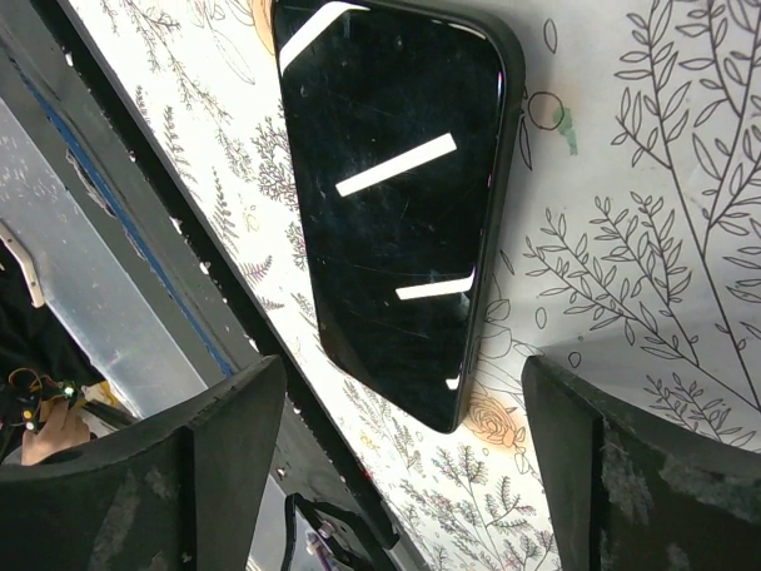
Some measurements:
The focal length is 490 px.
Query: How far must I push the gripper forward so the fingertips line up with the black phone case near 485,24, in cm?
Result: Roughly 2 centimeters.
Query: Would a move to the left bring the gripper in line with the black phone case near 485,24?
Result: No.
